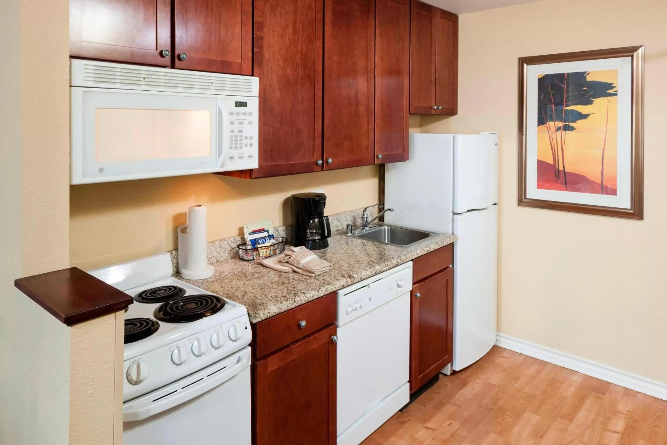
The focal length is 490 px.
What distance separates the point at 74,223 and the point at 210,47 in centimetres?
86

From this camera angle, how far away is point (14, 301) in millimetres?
1310

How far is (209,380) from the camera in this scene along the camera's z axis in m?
1.62

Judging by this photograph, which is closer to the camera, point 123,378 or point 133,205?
point 123,378

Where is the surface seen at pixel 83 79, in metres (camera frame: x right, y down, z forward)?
(-0.77, -0.44, 1.52)

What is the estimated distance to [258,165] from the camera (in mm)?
2152

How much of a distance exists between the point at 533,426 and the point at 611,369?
0.85 metres

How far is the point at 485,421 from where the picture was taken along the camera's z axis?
2.68 m

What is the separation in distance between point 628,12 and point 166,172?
270 cm

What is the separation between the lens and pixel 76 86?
1.50 meters

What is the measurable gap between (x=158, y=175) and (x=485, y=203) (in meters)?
2.17

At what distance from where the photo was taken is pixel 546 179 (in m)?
3.24

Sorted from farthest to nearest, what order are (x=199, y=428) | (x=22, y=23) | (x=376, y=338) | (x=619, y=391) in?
(x=619, y=391) → (x=376, y=338) → (x=199, y=428) → (x=22, y=23)

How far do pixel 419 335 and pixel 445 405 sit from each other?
44 cm

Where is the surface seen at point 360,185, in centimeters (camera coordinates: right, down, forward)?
(18, -25, 332)

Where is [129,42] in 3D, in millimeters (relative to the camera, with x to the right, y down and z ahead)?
(-686, -603, 1660)

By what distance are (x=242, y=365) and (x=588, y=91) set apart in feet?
8.51

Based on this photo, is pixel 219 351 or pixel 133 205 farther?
pixel 133 205

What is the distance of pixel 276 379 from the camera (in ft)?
6.33

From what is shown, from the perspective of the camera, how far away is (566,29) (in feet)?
10.0

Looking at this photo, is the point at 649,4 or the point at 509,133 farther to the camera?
the point at 509,133

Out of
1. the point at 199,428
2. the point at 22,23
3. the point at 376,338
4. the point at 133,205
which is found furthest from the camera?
the point at 376,338

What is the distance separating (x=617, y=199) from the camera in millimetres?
2965
